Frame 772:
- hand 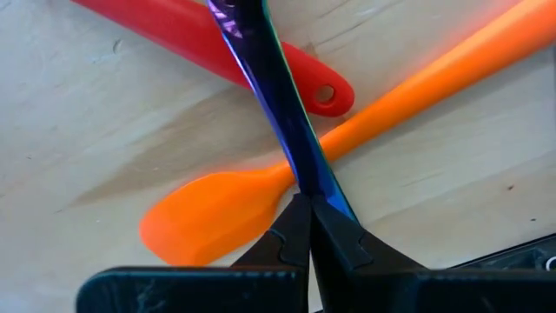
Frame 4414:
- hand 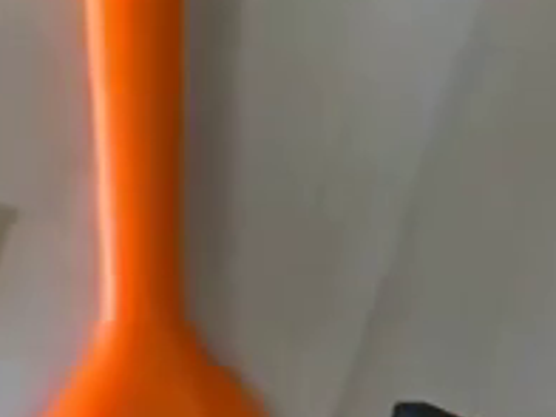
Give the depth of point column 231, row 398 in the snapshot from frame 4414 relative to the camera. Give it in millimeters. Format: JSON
{"value_mm": 126}
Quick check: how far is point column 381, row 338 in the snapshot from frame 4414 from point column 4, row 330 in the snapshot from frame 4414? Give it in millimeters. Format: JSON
{"value_mm": 53}
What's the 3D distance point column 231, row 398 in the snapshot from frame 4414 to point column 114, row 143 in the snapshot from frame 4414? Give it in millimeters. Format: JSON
{"value_mm": 39}
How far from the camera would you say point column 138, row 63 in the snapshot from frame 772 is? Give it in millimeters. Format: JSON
{"value_mm": 77}
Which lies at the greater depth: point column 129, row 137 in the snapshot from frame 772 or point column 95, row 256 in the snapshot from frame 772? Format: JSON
{"value": "point column 95, row 256 in the snapshot from frame 772"}
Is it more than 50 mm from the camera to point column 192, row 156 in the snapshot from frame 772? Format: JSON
{"value": true}
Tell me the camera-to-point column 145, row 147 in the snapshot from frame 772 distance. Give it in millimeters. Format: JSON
{"value_mm": 91}
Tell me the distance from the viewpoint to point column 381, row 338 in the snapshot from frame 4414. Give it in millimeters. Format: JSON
{"value_mm": 135}
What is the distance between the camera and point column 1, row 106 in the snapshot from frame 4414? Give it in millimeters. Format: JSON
{"value_mm": 113}
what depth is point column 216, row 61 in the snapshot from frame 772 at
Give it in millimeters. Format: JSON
{"value_mm": 79}
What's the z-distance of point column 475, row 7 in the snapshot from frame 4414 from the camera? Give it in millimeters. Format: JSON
{"value_mm": 128}
